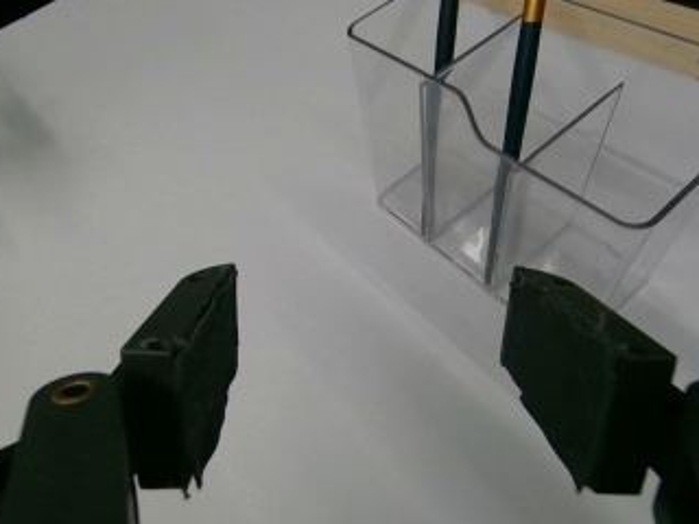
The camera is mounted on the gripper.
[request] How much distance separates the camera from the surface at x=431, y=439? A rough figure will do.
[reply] Around 0.19 m.
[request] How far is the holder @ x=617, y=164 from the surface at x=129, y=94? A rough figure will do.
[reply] Around 0.35 m.
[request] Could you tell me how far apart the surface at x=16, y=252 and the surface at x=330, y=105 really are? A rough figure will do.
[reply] Around 0.23 m.
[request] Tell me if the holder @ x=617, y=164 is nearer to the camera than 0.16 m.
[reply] No.
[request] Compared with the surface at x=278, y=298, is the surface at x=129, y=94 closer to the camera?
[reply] No.
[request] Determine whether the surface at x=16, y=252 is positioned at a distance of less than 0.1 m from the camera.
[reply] No.
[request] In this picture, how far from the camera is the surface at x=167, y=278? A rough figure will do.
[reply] Around 0.26 m.
